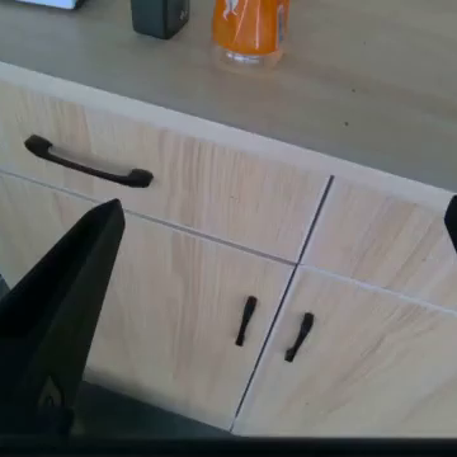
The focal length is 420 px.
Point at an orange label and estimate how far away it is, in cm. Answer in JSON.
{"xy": [249, 26], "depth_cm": 36.5}
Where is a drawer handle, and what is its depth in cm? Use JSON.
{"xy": [139, 178], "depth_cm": 40.2}
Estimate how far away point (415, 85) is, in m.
0.414
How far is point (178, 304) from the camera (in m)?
0.606
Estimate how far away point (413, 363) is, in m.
0.584
